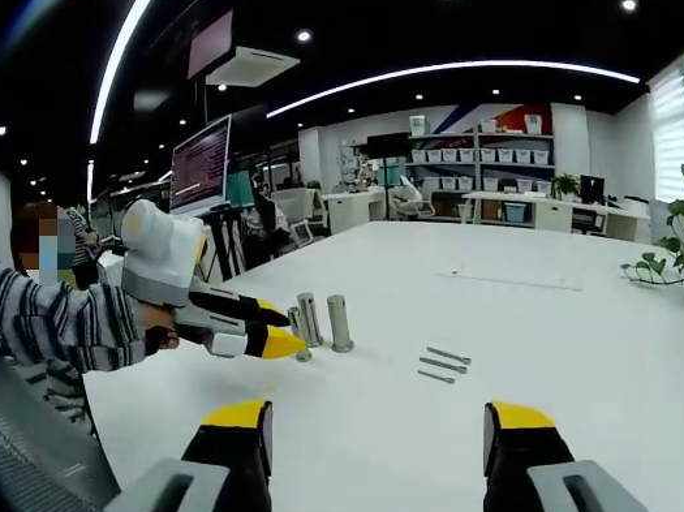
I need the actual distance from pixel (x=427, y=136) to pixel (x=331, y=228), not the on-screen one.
Approximately 2.91 m
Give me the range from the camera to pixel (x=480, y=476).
Approximately 0.12 m
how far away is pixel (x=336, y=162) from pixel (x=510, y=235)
Approximately 5.92 m
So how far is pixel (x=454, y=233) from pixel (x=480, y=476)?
Approximately 0.83 m
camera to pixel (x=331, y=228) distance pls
Approximately 3.87 m
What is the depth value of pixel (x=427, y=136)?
Approximately 4.93 m
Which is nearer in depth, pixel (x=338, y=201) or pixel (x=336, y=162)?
Pixel (x=338, y=201)
